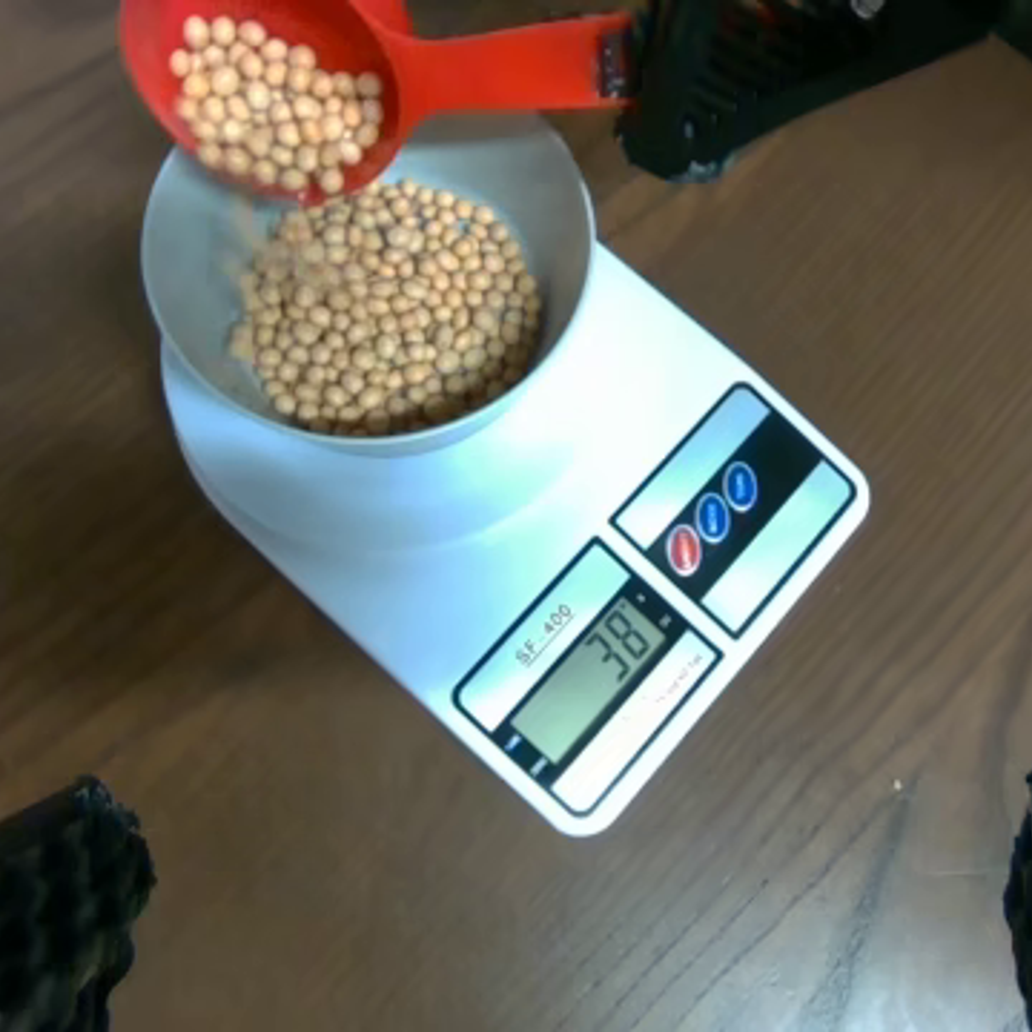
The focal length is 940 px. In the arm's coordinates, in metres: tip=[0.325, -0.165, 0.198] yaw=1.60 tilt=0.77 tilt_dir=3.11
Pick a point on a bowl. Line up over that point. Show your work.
Bowl: pixel (551, 233)
Where the gripper would land: (532, 823)
Offset right in the image: about 0.000 m
Offset up in the image: about 0.169 m
Image right, in the arm's axes = (cos(yaw), sin(yaw)) = (cos(1.60), sin(1.60)) = (-0.029, 1.000)
Image up, in the arm's axes = (-sin(yaw), cos(yaw)) = (-1.000, -0.029)
Move = offset right * image right + offset up * image up = 0.000 * (-0.029, 1.000) + 0.169 * (-1.000, -0.029) = (-0.169, -0.005) m
Target = tip + move = (0.325, -0.165) + (-0.169, -0.005) = (0.156, -0.170) m
Distance to move = sqrt((-0.169)^2 + (-0.005)^2) = 0.169 m
Lined up before moving (within 0.02 m)? 0.169 >= 0.02, so no
